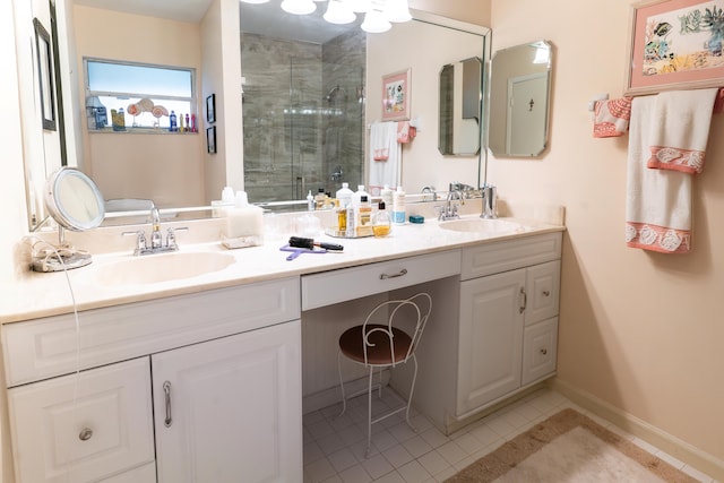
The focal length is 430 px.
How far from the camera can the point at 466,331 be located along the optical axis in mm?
1839

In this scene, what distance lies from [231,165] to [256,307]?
0.72m

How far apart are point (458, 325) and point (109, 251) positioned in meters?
1.36

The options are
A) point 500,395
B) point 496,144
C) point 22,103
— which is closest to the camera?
point 22,103

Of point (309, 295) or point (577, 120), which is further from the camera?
point (577, 120)

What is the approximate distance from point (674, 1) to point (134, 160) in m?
2.10

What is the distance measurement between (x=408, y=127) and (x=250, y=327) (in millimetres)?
1474

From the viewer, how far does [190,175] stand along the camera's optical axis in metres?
1.66

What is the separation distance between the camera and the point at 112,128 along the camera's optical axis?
1516mm

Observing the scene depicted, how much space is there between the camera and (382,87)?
2215 millimetres

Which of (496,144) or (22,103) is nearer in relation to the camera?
(22,103)

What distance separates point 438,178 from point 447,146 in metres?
0.19

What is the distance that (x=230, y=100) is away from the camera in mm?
1717

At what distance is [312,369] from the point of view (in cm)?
206

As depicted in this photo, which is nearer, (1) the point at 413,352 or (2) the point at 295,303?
(2) the point at 295,303

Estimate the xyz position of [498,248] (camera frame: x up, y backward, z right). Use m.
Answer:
(-0.03, -1.89, 0.59)

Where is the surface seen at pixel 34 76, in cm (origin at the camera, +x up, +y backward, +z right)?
(49, -129, -97)

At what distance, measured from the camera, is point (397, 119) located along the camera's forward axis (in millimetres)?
2289

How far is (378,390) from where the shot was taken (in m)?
2.27

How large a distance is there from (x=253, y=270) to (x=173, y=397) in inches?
15.9

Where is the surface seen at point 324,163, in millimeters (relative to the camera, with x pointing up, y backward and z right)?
(362, -2010, -176)

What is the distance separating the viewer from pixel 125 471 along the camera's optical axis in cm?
112

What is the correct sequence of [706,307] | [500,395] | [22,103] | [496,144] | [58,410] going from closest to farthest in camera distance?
1. [58,410]
2. [22,103]
3. [706,307]
4. [500,395]
5. [496,144]
